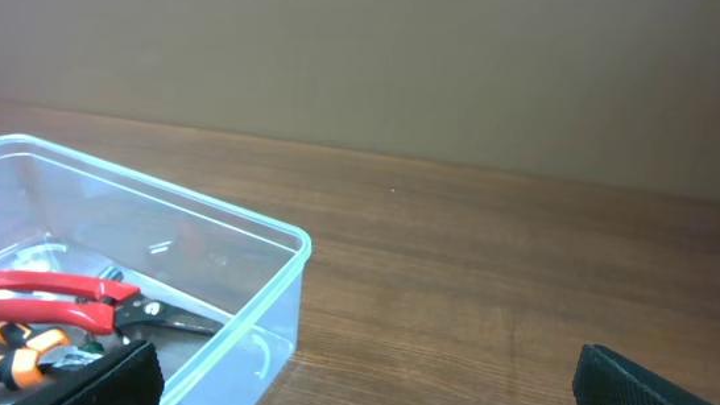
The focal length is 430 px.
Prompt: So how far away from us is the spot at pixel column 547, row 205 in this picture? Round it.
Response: 54 cm.

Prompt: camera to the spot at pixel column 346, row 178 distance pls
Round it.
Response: 56 cm.

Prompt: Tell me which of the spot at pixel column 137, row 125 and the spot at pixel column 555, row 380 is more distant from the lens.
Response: The spot at pixel column 137, row 125.

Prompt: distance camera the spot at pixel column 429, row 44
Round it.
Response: 56 cm.

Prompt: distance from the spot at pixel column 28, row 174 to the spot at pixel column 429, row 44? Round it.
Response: 46 cm.

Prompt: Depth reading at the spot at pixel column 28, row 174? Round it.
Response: 38 cm.

